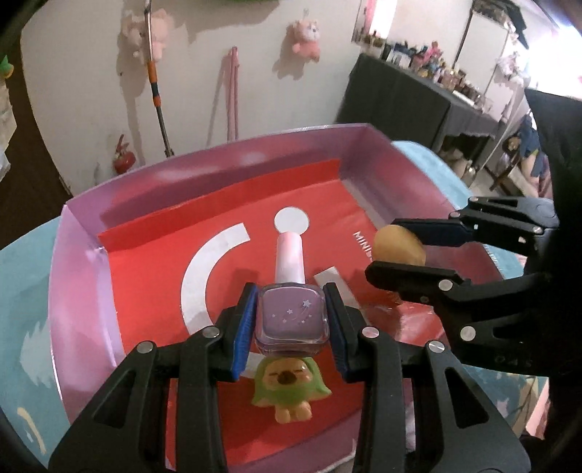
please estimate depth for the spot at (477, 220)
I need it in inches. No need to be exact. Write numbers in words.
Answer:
Four inches.
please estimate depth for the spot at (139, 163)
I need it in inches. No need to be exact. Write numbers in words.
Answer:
Thirty-nine inches.
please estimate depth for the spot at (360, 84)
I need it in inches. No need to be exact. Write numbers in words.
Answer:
Forty-four inches.
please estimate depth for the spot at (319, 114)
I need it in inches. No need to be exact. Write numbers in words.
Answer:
Fifty-two inches.
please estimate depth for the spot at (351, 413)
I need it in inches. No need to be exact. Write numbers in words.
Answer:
Five inches.
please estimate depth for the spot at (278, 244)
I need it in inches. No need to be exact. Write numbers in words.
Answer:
Five inches.
